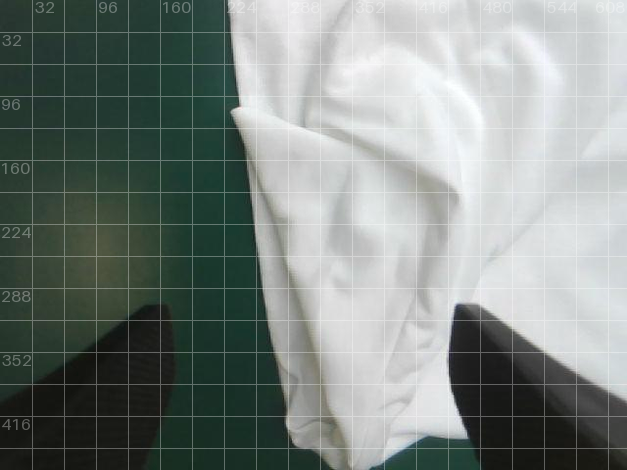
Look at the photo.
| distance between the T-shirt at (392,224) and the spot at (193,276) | 107 mm |
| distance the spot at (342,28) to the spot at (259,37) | 42 mm |
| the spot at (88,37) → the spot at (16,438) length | 220 mm |
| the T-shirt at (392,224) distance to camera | 252 mm |
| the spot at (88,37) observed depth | 239 mm |
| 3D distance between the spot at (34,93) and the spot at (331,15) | 151 mm |
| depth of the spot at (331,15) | 245 mm |
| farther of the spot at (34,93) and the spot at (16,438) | The spot at (34,93) |
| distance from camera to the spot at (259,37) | 242 mm |
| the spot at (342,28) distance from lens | 245 mm |
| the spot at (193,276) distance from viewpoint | 252 mm |
